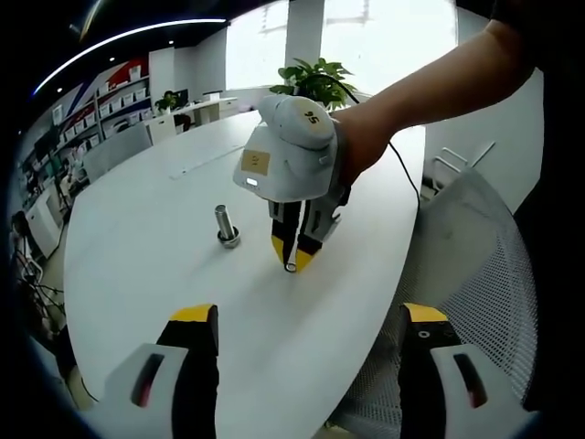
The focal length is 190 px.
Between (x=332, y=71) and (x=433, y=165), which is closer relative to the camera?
(x=332, y=71)

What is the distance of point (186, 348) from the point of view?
0.200 ft

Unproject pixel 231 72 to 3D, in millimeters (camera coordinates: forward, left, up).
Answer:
(2735, 1391, 2953)

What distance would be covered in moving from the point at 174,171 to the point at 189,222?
288 millimetres

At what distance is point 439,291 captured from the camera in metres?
0.197

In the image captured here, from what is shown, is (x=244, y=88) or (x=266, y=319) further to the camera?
(x=244, y=88)

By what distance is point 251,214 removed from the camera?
0.335m

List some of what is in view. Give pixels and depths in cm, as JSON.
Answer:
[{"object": "bolt", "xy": [224, 224], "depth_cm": 25.4}, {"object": "washer", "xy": [291, 266], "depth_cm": 25.3}]

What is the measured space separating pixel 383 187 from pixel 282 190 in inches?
14.85

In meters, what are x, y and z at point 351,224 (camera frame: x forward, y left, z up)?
(0.325, -0.083, 0.000)

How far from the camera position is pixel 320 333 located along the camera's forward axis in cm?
18.8

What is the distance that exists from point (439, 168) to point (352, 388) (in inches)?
62.03

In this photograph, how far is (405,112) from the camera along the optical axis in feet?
0.487

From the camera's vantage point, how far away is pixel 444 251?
0.239 m

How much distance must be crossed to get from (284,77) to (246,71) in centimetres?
295.6

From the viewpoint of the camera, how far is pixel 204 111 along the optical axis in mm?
2226

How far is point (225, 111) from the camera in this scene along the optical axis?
8.065 feet

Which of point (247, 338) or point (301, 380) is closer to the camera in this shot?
point (301, 380)
